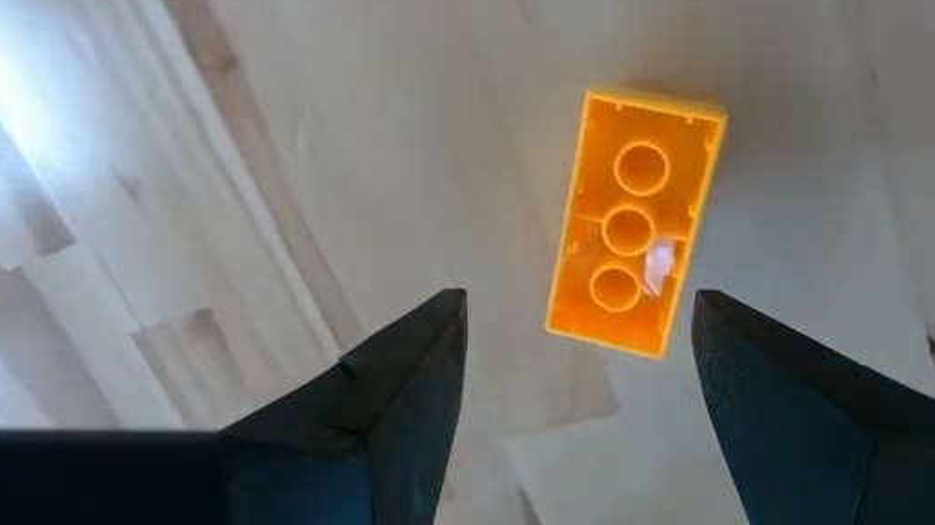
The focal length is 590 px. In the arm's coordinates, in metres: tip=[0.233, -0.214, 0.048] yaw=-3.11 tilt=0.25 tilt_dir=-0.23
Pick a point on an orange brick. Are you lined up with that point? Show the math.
Orange brick: pixel (635, 226)
Going straight down, the gripper lands at: (613, 256)
Gap right in the image ≈ 0.005 m
Gap up in the image ≈ 0.007 m
Image right, in the arm's axes = (cos(yaw), sin(yaw)) = (cos(-3.11), sin(-3.11)) = (-1.000, -0.032)
Image up, in the arm's axes = (-sin(yaw), cos(yaw)) = (0.032, -1.000)
Move = gap right · image right + gap up · image up = 0.005 · (-1.000, -0.032) + 0.007 · (0.032, -1.000) = (-0.005, -0.007) m
Goal = tip + move = (0.233, -0.214) + (-0.005, -0.007) = (0.228, -0.221) m
Length of the move = √((-0.005)² + (-0.007)²) = 0.009 m
Lined up (within 0.02 m)? 0.009 < 0.02, so yes
